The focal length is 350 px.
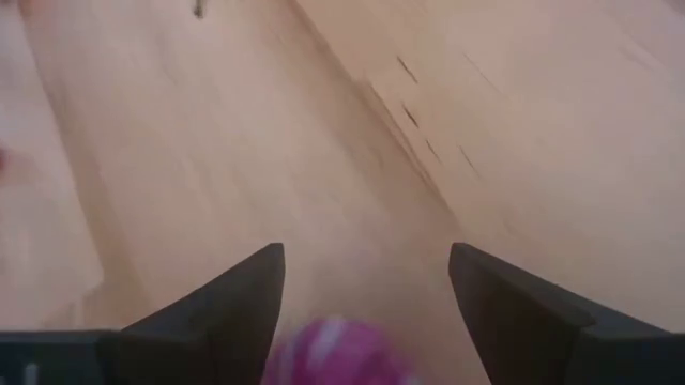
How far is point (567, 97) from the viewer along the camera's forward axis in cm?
12.9

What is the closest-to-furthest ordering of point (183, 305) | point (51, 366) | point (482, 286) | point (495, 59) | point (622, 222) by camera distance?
point (51, 366)
point (183, 305)
point (482, 286)
point (622, 222)
point (495, 59)

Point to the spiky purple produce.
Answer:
[333,358]

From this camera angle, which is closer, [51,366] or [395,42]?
[51,366]

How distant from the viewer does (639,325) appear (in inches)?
2.36

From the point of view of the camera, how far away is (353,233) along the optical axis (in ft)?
0.44

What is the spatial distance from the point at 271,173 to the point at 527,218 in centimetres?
10.1

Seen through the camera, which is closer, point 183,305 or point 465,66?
point 183,305

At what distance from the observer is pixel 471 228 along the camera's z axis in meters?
0.13

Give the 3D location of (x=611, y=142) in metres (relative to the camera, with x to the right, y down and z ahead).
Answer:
(0.096, -0.019, 0.122)

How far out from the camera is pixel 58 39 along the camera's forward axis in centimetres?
20.2

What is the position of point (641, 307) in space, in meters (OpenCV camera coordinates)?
(0.095, 0.035, 0.108)

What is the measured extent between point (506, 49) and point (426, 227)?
79mm

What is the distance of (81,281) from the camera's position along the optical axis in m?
0.16

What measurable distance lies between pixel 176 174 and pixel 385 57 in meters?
0.11

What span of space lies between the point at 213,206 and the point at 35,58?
158 mm

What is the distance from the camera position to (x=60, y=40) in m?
0.20

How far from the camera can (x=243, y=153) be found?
0.507ft
